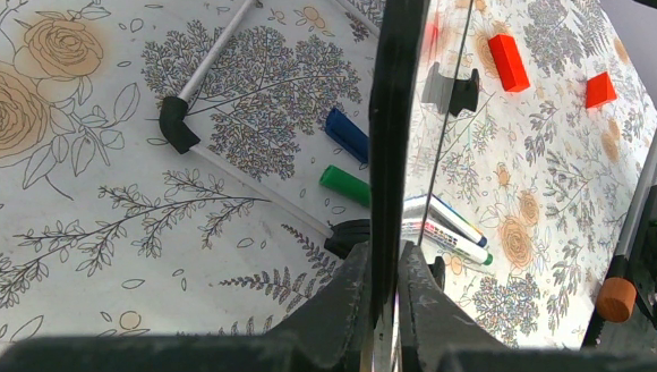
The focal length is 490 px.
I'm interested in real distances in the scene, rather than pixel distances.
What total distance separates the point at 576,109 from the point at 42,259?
1.631ft

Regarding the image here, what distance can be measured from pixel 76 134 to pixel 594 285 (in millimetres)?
414

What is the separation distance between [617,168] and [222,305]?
1.624 feet

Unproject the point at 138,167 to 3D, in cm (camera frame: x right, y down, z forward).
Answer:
(-7.9, -0.8, 21.7)

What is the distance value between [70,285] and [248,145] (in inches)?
3.92

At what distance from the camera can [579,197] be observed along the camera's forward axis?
44.6 cm

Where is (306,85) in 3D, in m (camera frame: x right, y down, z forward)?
(-0.012, -0.057, 0.285)

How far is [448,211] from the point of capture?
1.018ft

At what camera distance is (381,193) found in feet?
0.278

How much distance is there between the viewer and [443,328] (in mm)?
80

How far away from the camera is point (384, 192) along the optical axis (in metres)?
0.084

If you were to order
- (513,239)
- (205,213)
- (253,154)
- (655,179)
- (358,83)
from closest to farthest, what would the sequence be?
1. (205,213)
2. (253,154)
3. (358,83)
4. (513,239)
5. (655,179)

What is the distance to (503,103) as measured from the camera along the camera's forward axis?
0.411m

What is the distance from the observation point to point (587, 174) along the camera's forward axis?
472mm

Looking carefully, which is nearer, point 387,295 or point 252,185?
point 387,295

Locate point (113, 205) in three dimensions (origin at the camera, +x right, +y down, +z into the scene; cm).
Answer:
(-8.5, 0.8, 20.6)

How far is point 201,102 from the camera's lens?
9.56 inches

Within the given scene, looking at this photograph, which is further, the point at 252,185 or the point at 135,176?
the point at 252,185

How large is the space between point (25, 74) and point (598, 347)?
16.95 inches

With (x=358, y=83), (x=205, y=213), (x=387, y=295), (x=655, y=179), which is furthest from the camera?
(x=655, y=179)

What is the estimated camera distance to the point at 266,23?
0.281 meters

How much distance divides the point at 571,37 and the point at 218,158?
49.2 cm

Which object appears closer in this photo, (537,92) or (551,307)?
(551,307)
